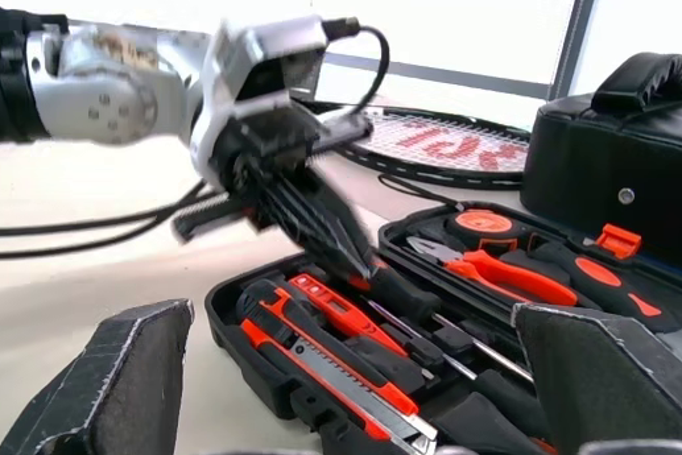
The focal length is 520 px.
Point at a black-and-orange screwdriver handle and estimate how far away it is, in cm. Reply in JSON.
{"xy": [599, 284], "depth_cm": 34.8}
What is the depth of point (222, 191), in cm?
28.5
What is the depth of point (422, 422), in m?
0.249
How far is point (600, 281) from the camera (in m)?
0.351
